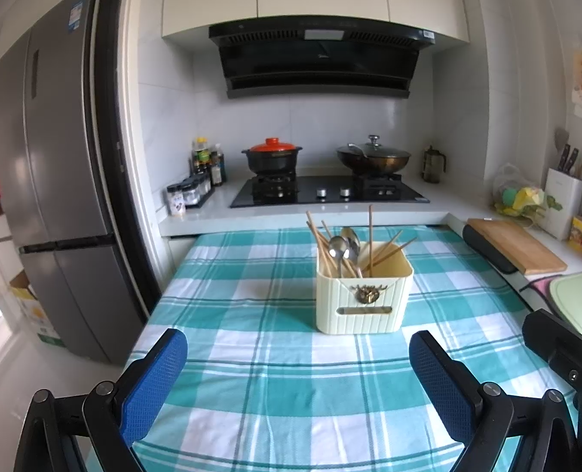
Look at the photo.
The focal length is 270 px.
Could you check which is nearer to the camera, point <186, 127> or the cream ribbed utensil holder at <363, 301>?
The cream ribbed utensil holder at <363, 301>.

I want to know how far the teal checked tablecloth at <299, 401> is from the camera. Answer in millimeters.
331 mm.

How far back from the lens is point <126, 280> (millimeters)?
886 mm.

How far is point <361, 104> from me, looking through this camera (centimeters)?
122.0 cm.

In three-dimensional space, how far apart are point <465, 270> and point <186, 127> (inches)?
49.2 in.

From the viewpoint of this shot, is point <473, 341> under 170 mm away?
Nope.

